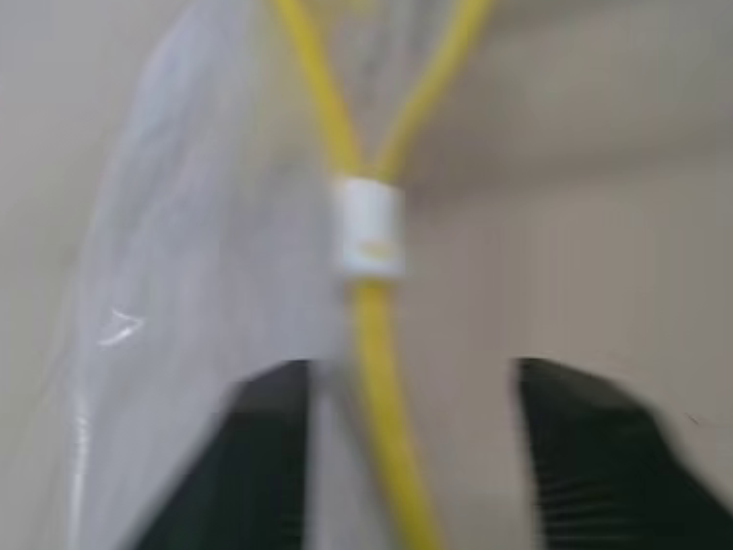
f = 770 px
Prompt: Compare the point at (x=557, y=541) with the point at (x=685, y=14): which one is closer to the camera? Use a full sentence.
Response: Of the point at (x=557, y=541) and the point at (x=685, y=14), the one in front from the camera's view is the point at (x=557, y=541).

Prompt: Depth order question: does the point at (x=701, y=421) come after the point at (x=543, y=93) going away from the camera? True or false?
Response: false

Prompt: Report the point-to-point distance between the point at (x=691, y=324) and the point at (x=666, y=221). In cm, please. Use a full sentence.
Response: The point at (x=666, y=221) lies at a distance from the point at (x=691, y=324) of about 1.9 centimeters.

